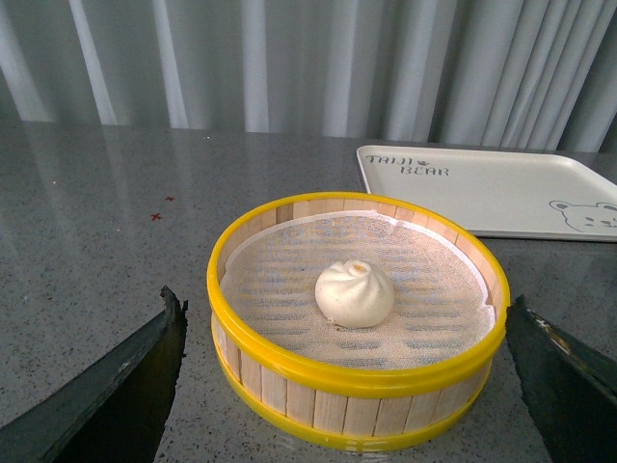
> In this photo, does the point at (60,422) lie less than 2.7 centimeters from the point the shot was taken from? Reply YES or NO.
NO
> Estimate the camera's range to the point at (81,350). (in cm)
28.6 centimeters
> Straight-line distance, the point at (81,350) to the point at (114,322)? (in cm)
3.2 centimeters
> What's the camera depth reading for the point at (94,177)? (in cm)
53.9 centimeters
